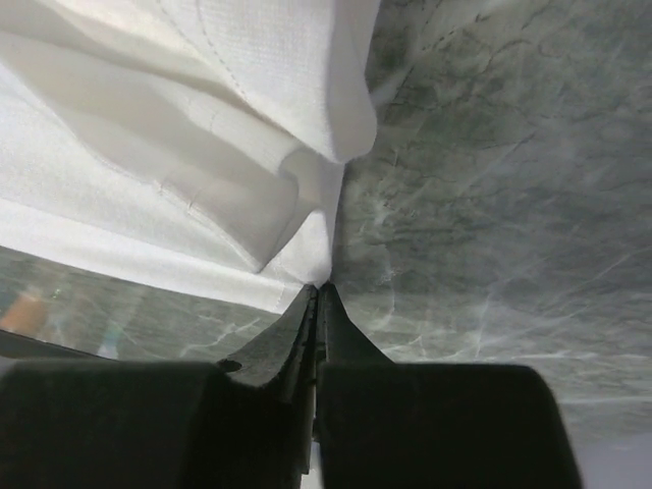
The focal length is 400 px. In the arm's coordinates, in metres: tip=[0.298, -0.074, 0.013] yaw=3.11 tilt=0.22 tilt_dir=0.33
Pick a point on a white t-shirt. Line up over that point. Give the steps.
White t-shirt: at (204, 173)
Going straight down, the gripper lands at: (322, 283)
Error right in the picture ≈ -0.015 m
Error up in the picture ≈ 0.077 m
Picture right, in the arm's axes = (cos(yaw), sin(yaw)) = (cos(3.11), sin(3.11)) = (-1.000, 0.032)
Picture up, in the arm's axes = (-sin(yaw), cos(yaw)) = (-0.032, -1.000)
Move = error right × picture right + error up × picture up = -0.015 × (-1.000, 0.032) + 0.077 × (-0.032, -1.000) = (0.013, -0.077) m
Target = tip + move = (0.298, -0.074) + (0.013, -0.077) = (0.311, -0.151) m
Distance to move = √(0.013² + (-0.077)²) = 0.078 m
Lined up before moving (within 0.02 m)? 0.078 ≥ 0.02, so no
